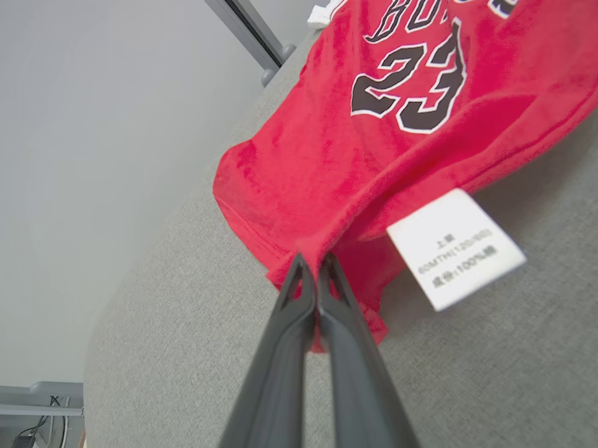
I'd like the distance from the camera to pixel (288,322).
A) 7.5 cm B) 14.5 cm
A
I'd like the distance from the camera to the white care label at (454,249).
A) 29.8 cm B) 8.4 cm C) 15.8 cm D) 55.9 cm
B
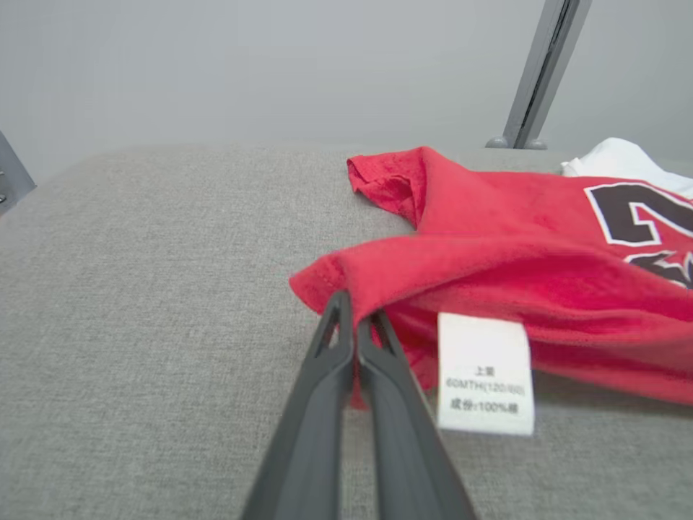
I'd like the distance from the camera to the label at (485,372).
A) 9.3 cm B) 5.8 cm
A
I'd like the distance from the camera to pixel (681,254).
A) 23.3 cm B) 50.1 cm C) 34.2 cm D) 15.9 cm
D
